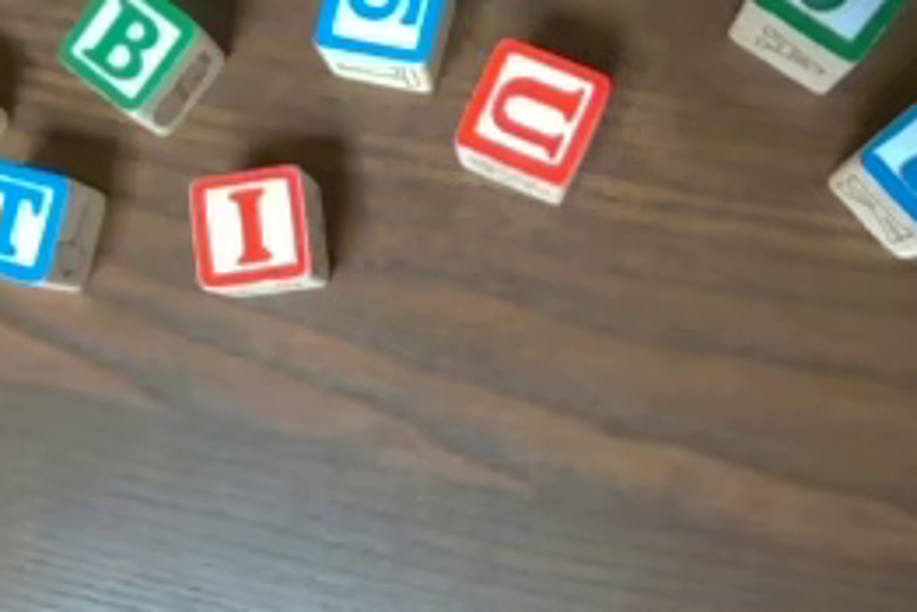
Which way would you flick the blue cube located at (386, 8), left or right from the camera's view, to widen its gap to the red-faced cube located at (540, 96)?
[A] left
[B] right
Answer:
[A]
If x runs from the photo's left edge rightward, is the blue cube located at (386, 8)'s x minus the red-faced cube located at (540, 96)'s x positive?
[A] yes
[B] no
Answer:
[B]
